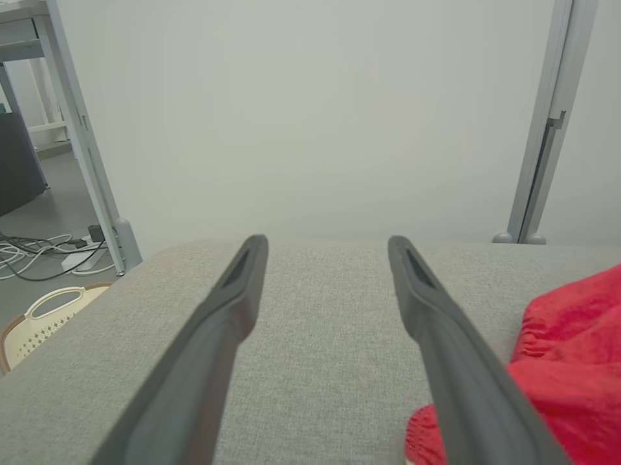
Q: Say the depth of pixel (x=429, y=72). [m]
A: 0.580 m
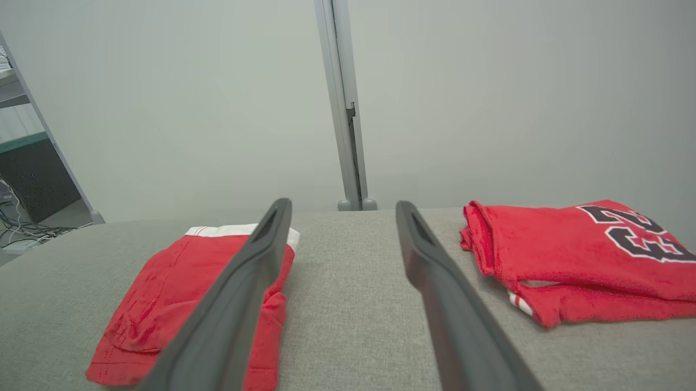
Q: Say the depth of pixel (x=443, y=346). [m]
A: 0.062 m
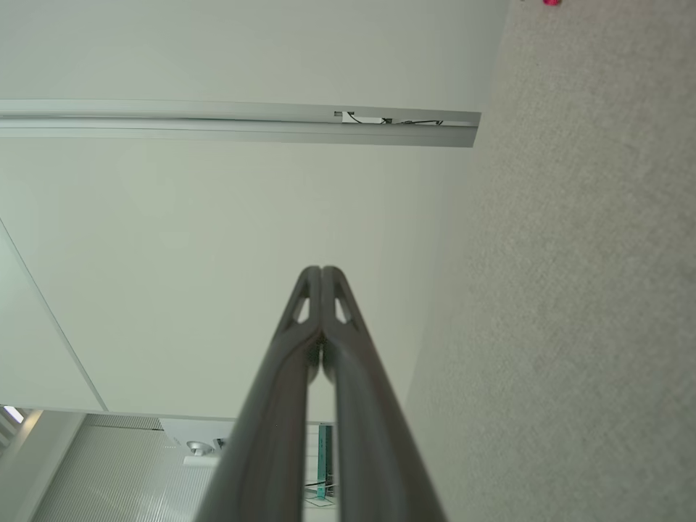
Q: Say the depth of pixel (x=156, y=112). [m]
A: 0.622 m
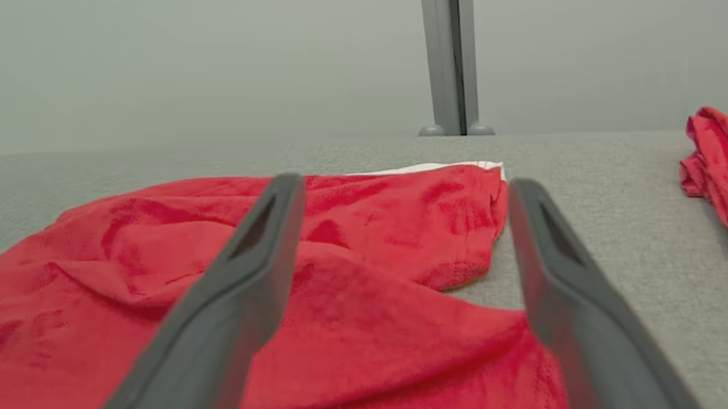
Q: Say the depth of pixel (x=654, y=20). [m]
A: 0.597 m
